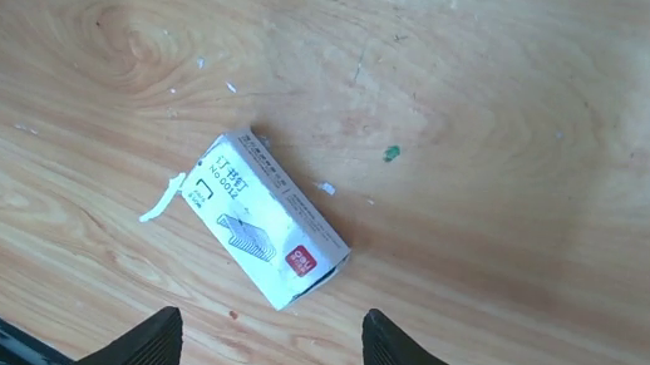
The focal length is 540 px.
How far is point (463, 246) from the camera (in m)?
0.164
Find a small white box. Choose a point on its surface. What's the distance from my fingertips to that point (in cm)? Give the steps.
Where the fingertips would meet: pixel (271, 318), depth ≈ 14.9 cm
Small white box: pixel (247, 201), depth ≈ 17.3 cm
Ahead = object depth − fingertip depth = 17.3 − 14.9 = 2.4 cm
Right of the fingertips ≈ -0.8 cm
Down from the fingertips ≈ -3.4 cm
Distance = √(ahead² + right² + down²) = √(2.4² + (-0.8)² + (-3.4)²) = 4.2 cm
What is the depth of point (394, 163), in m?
0.165
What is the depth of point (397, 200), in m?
0.168
